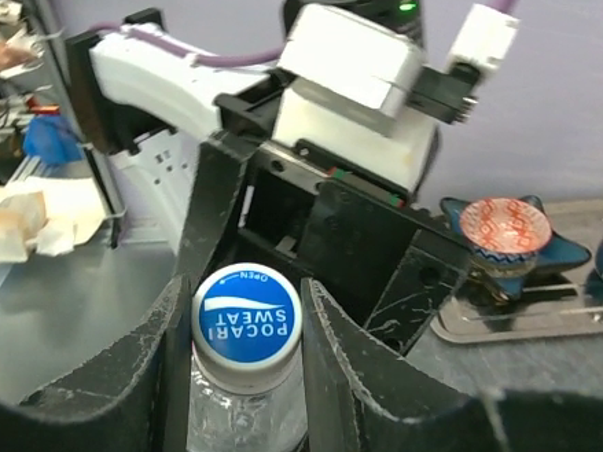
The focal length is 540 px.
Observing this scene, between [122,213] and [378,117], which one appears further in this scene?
[122,213]

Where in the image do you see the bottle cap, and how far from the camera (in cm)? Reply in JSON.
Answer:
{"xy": [247, 315], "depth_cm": 12.8}

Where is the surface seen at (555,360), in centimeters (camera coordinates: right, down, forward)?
(30.5, 16.2, 67.2)

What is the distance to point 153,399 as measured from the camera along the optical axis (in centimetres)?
7.3

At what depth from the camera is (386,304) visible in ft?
0.657

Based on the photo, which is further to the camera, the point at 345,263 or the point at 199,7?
the point at 199,7

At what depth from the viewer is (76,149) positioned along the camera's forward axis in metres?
1.082

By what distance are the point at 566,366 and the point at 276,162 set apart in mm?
585

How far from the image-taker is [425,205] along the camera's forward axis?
0.901 metres

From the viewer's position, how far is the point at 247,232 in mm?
242

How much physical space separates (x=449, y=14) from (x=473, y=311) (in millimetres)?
389

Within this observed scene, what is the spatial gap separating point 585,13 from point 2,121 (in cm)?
121.8

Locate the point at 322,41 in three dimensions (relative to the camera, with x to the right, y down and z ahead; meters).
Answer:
(0.006, -0.058, 0.170)

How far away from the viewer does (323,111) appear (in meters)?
0.207

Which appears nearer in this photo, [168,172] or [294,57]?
[294,57]

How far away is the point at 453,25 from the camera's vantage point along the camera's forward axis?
0.710m

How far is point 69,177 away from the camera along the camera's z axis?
1.054 metres

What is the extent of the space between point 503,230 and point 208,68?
1.763 feet
